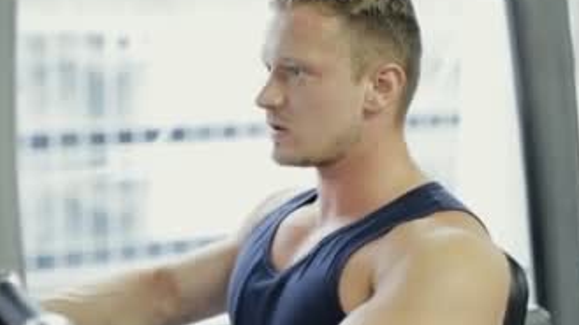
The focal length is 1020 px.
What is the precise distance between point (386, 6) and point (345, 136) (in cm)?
18

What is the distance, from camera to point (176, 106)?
2.55m

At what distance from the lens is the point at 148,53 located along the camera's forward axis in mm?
2498

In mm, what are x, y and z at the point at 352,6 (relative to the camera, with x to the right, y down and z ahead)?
(82, -201, 1318)

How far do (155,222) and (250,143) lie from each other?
0.32 metres

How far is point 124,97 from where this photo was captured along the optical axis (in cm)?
247

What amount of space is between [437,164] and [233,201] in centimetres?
69

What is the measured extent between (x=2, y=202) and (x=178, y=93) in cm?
167

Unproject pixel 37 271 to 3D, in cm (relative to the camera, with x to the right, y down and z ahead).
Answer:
(-59, 26, 244)

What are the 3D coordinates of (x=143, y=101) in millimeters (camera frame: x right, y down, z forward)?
(-349, -147, 2497)

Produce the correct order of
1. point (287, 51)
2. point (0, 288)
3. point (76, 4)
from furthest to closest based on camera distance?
1. point (76, 4)
2. point (287, 51)
3. point (0, 288)

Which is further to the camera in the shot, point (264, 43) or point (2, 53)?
point (264, 43)

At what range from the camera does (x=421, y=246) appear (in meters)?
1.20

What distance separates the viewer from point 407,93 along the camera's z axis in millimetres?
1380

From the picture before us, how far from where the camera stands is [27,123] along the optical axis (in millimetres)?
2352

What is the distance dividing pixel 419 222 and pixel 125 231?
1.38 m

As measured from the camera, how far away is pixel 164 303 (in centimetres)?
155

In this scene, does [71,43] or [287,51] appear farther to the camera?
[71,43]

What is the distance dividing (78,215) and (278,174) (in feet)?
1.86

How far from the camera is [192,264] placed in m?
1.59

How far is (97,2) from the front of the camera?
2.41 meters

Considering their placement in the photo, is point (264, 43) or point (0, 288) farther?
point (264, 43)

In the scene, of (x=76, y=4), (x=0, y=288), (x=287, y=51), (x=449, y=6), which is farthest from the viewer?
(x=449, y=6)
